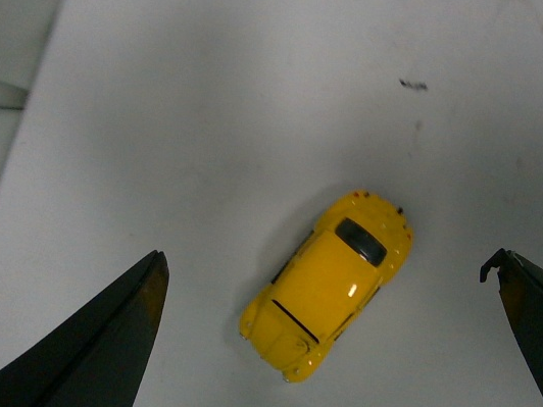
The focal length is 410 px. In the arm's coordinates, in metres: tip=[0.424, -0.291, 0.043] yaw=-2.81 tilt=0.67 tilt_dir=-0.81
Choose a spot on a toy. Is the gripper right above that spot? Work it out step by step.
Toy: pixel (329, 286)
Going straight down, the gripper lands at: (365, 229)
Offset right in the picture ≈ -0.015 m
Offset up in the picture ≈ -0.025 m
Picture right, in the arm's axes = (cos(yaw), sin(yaw)) = (cos(-2.81), sin(-2.81)) = (-0.946, -0.326)
Picture up, in the arm's axes = (-sin(yaw), cos(yaw)) = (0.326, -0.946)
Move = offset right × picture right + offset up × picture up = -0.015 × (-0.946, -0.326) + (-0.025) × (0.326, -0.946) = (0.006, 0.029) m
Target = tip + move = (0.424, -0.291) + (0.006, 0.029) = (0.430, -0.262) m
Distance to move = √(0.006² + 0.029²) = 0.030 m
Lined up (within 0.02 m)? 0.030 ≥ 0.02, so no
